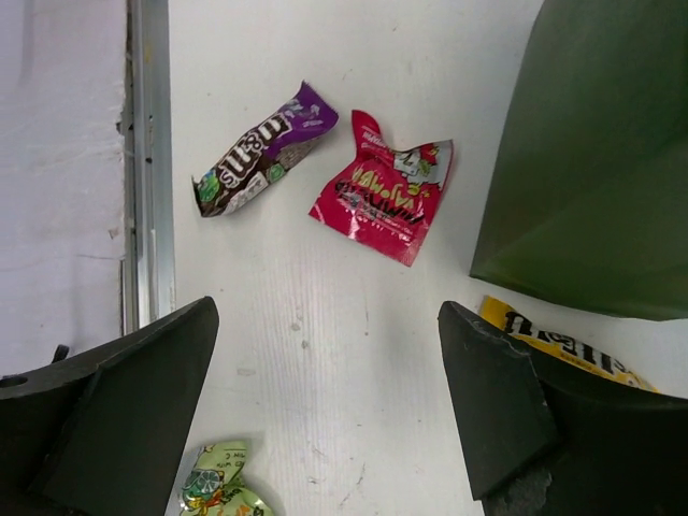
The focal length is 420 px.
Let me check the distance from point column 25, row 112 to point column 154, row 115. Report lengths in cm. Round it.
Roughly 13 centimeters in a straight line.
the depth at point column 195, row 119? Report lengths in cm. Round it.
I'd estimate 36 centimeters.
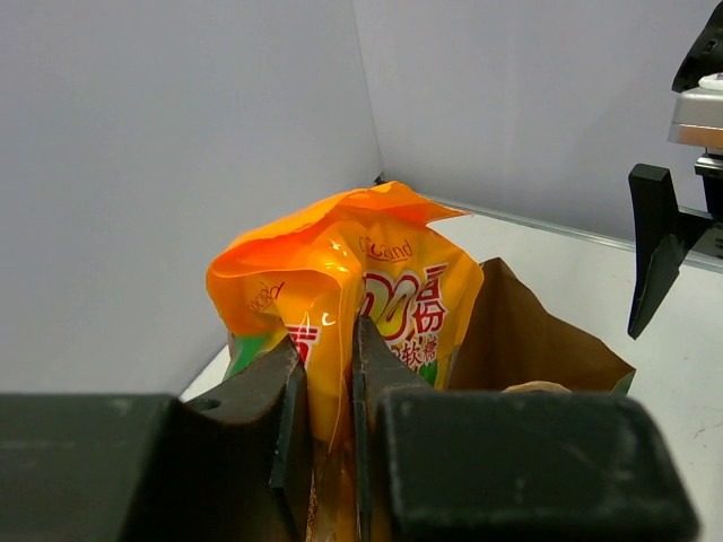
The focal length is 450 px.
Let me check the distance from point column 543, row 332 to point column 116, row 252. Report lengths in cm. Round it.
Roughly 43 centimeters in a straight line.
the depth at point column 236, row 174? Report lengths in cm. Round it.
I'd estimate 58 centimeters.
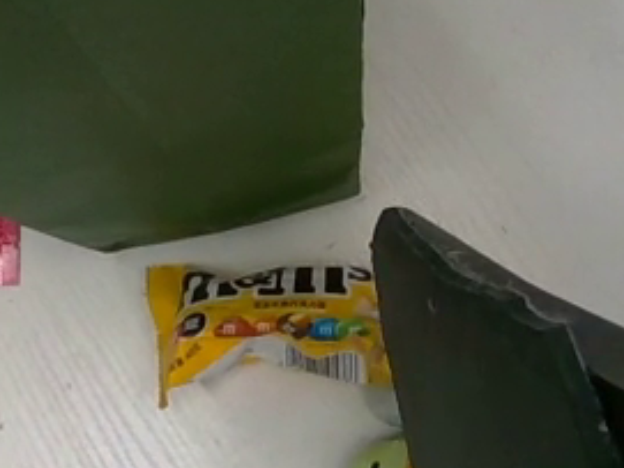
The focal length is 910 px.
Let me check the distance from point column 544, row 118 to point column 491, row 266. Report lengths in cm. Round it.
Roughly 27 centimeters in a straight line.
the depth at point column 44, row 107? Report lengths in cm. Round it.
I'd estimate 19 centimeters.
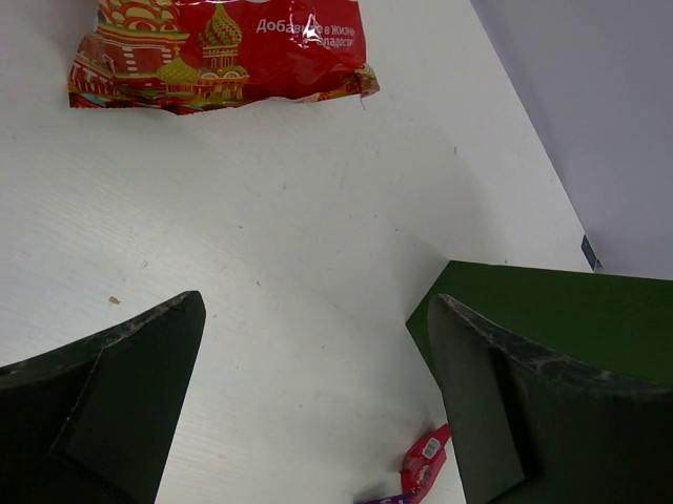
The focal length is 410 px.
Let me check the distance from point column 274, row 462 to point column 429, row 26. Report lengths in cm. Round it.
Roughly 47 centimeters in a straight line.
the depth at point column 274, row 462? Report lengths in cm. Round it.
I'd estimate 35 centimeters.
